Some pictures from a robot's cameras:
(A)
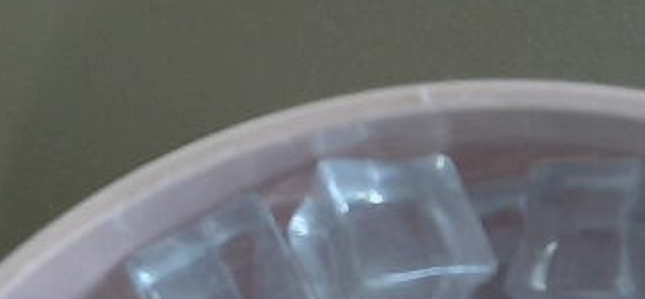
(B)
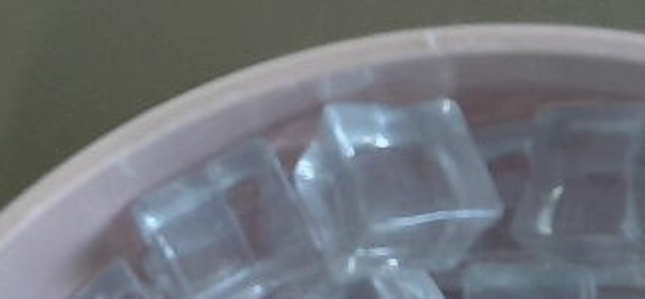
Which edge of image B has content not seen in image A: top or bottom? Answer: bottom
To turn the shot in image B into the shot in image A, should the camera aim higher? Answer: yes
